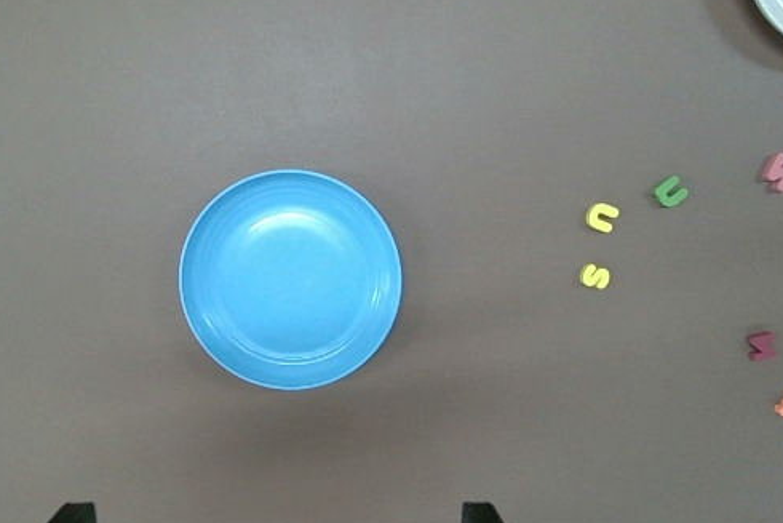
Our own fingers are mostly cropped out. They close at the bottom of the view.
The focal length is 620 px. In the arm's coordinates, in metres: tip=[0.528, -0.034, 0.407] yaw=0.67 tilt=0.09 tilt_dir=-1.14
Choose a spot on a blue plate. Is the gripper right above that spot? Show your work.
Blue plate: pixel (291, 258)
Where the gripper would land: (318, 270)
Offset right in the image ≈ -0.024 m
Offset up in the image ≈ 0.011 m
Image right, in the arm's axes = (cos(yaw), sin(yaw)) = (cos(0.67), sin(0.67)) = (0.784, 0.621)
Image up, in the arm's axes = (-sin(yaw), cos(yaw)) = (-0.621, 0.784)
Move = offset right × image right + offset up × image up = -0.024 × (0.784, 0.621) + 0.011 × (-0.621, 0.784) = (-0.026, -0.006) m
Goal = tip + move = (0.528, -0.034) + (-0.026, -0.006) = (0.502, -0.040) m
Length of the move = √((-0.026)² + (-0.006)²) = 0.027 m
Lined up (within 0.02 m)? 0.027 ≥ 0.02, so no
